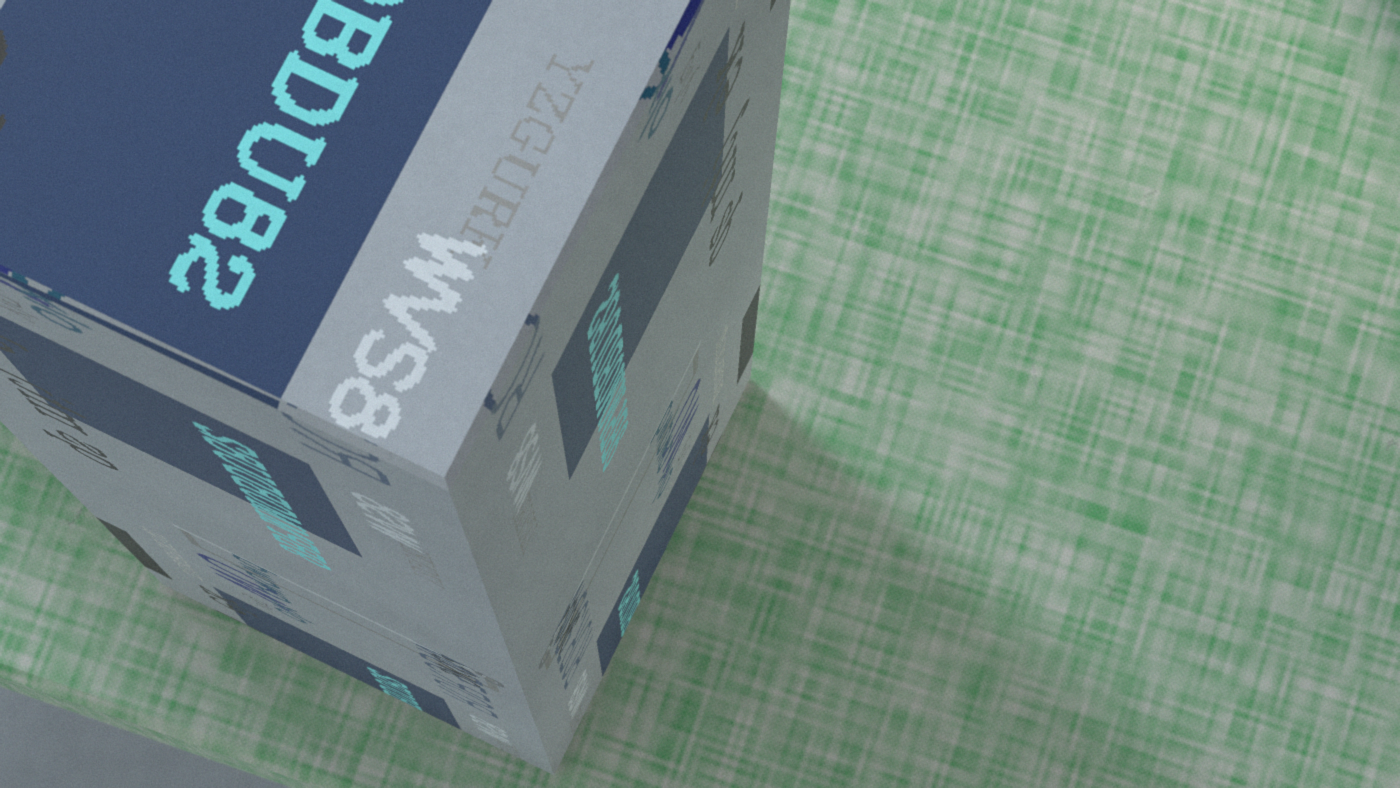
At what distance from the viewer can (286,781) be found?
1.561ft

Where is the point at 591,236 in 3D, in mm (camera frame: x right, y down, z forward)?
(-9, -14, 256)

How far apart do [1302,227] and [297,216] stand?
0.269 meters

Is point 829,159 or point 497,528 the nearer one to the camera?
point 497,528

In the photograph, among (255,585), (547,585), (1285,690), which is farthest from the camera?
(1285,690)

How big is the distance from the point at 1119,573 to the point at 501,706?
0.120 m

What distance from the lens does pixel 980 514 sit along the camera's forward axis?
471 mm

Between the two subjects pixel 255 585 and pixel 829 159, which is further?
pixel 829 159

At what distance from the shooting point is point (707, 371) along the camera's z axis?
1.328 feet

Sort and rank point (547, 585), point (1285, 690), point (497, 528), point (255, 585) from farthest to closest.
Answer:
point (1285, 690) → point (255, 585) → point (547, 585) → point (497, 528)

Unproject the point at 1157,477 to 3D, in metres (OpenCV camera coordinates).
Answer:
(0.074, 0.013, 0.473)

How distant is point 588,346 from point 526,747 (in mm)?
163

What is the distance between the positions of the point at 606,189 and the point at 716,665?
221 millimetres

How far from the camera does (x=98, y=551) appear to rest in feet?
1.536

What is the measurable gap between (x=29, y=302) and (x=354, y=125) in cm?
3.3

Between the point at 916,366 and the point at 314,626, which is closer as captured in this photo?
the point at 314,626

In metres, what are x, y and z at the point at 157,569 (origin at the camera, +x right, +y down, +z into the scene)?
(-0.082, 0.027, 0.445)

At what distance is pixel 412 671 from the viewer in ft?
1.339

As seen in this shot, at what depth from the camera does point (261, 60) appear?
0.253 metres

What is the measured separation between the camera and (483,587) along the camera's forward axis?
0.956 feet

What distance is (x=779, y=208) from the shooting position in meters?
0.483

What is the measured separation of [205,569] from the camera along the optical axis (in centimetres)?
40.9

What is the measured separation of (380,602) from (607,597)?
72mm
